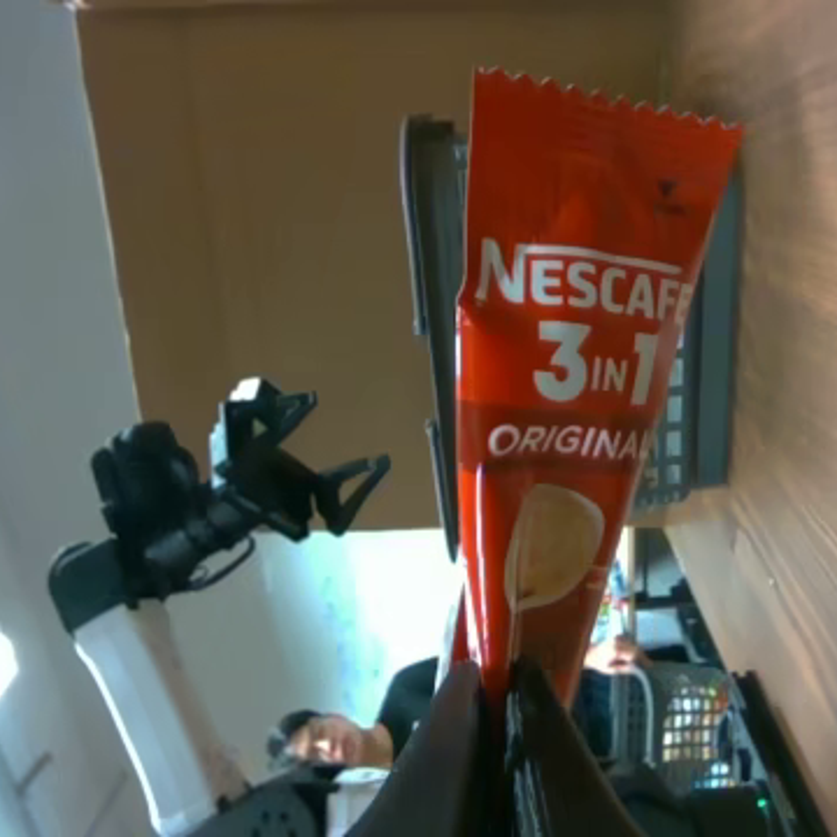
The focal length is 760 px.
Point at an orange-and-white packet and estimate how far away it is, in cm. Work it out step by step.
Position in the image: (601, 173)
Edges: (474, 657), (609, 101)
Size in the image = sqrt((609 - 474)^2 + (657 - 101)^2) = 572 px
Actual size ≈ 6.4 cm
Depth = focal length * actual size / size in the image = 760 * 6.4 / 572 = 8.5 cm
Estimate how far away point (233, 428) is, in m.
0.577
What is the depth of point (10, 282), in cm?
270.8
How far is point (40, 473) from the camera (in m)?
2.891
